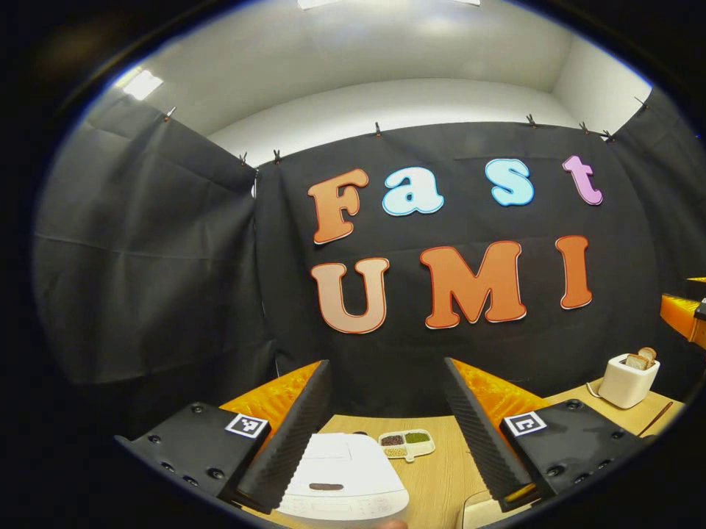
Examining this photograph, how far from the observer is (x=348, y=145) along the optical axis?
106.8 cm

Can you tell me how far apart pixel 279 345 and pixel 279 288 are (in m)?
0.329

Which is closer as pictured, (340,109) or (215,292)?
(215,292)

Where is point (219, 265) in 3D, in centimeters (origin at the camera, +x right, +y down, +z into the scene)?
(-56.8, 0.4, 88.4)

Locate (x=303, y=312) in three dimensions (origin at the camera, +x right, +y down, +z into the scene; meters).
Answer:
(-0.240, 0.257, 1.082)

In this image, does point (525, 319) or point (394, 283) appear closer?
point (525, 319)

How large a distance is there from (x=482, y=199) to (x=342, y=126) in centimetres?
102.0

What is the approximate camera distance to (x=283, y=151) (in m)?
1.317

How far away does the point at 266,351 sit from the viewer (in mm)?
1024

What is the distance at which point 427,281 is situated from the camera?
79.2cm

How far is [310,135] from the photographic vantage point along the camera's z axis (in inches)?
50.56

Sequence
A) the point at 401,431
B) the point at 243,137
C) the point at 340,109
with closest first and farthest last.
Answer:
the point at 401,431 < the point at 340,109 < the point at 243,137

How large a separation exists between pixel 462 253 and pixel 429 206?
0.794 feet

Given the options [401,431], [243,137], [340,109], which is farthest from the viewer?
[243,137]

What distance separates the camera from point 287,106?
1.395 meters

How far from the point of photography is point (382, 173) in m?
0.947

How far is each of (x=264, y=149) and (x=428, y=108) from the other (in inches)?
44.09

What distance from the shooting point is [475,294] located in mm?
704

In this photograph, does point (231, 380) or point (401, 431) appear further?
point (231, 380)

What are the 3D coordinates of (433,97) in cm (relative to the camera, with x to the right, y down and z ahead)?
(48.1, -126.8, 111.3)

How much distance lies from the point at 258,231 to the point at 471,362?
1186 millimetres

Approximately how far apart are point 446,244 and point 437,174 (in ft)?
1.092

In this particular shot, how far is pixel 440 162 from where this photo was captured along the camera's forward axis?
0.831 metres
